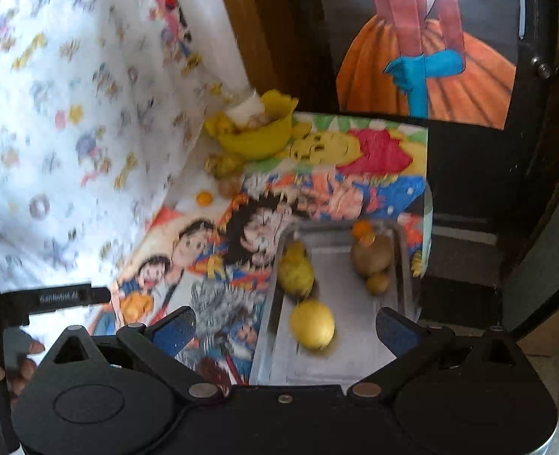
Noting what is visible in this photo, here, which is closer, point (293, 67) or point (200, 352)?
point (200, 352)

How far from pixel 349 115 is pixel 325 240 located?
2.012 ft

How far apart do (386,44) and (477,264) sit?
35.42 inches

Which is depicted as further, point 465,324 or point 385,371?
point 465,324

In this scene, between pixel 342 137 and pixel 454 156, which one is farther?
pixel 454 156

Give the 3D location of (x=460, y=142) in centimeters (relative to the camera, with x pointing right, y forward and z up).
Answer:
(61.4, 78.1, 29.9)

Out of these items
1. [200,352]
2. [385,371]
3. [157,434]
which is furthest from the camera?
[200,352]

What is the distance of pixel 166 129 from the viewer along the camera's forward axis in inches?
20.01

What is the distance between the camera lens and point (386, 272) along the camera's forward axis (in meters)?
0.376

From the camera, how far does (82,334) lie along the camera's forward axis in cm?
6.9

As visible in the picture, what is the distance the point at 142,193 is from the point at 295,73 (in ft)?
1.846

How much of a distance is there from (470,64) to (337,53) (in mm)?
407

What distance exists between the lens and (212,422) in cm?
4.4

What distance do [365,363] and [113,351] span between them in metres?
0.313

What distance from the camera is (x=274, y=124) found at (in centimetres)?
53.9

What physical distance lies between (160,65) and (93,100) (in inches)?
6.80

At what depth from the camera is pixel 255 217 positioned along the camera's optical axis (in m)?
0.514

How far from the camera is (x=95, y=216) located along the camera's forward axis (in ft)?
1.263

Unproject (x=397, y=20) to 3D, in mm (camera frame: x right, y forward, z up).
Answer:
(319, 564, 579)

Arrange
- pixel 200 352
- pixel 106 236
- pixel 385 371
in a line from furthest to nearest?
pixel 106 236 > pixel 200 352 > pixel 385 371

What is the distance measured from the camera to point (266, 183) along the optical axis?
0.569 m

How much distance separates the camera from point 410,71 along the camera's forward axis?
2.207 feet

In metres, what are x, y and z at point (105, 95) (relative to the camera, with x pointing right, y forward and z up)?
(-0.279, 0.351, 0.216)
